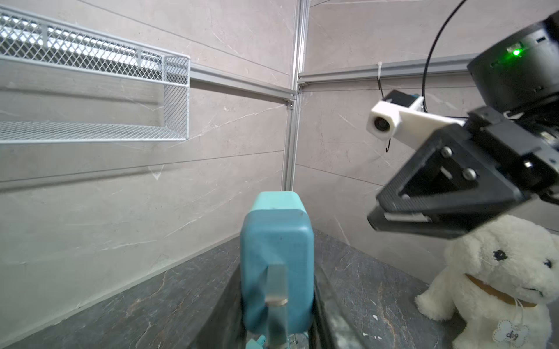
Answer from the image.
i need the depth for the surface at x=97, y=236
(Unit: m) Use a full sentence.
=> The distance between the lens and the surface at x=97, y=236 is 0.366 meters.
If I'm looking through this camera, how far away is the surface at x=393, y=323? (Unit: m) Use a full sentence.
=> Measured from the camera, the surface at x=393, y=323 is 0.362 meters away.
Guess how far the surface at x=485, y=112 is from the lens. (Unit: m) Use a full sentence.
=> From the lens, the surface at x=485, y=112 is about 0.147 meters away.
Measure the surface at x=128, y=150 to the surface at x=65, y=46, straight line. (Unit: m) Use a full sentence.
=> The surface at x=65, y=46 lies at a distance from the surface at x=128, y=150 of about 0.169 meters.
For this image, determine the depth of the surface at x=144, y=256. (Unit: m) Use a full sentence.
=> From the viewpoint of this photo, the surface at x=144, y=256 is 0.435 meters away.
Estimate the distance between the camera and the surface at x=406, y=139. (Unit: m) Use a full sentence.
=> Along the camera's viewing axis, the surface at x=406, y=139 is 0.216 meters out.
Let me know the depth of the surface at x=65, y=46. (Unit: m) Use a full sentence.
=> The estimated depth of the surface at x=65, y=46 from the camera is 0.267 meters.
Taking depth into account, what's the distance between the surface at x=406, y=139 and the surface at x=97, y=236? (Unit: m) Use a full sentence.
=> The direct distance between the surface at x=406, y=139 and the surface at x=97, y=236 works out to 0.529 meters.
